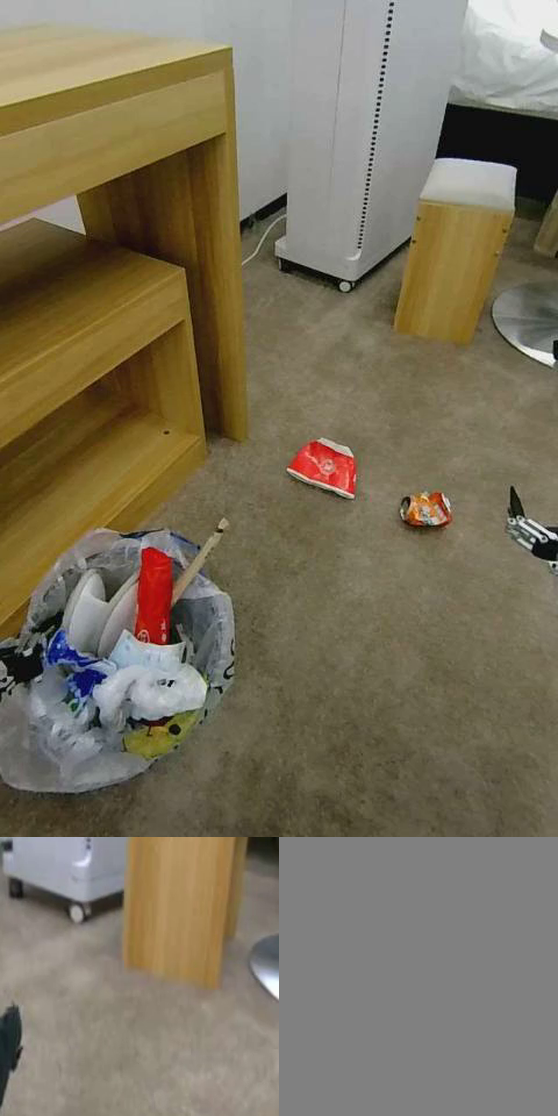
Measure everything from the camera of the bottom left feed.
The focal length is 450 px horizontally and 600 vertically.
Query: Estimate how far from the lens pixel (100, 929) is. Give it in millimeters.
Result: 1258 mm
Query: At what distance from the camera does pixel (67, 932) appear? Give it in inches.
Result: 47.9 in
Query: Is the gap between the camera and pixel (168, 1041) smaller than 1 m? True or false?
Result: true
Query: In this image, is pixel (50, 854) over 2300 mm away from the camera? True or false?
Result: false
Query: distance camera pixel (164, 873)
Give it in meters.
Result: 0.981 m
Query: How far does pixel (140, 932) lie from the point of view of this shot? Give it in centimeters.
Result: 103.6 cm
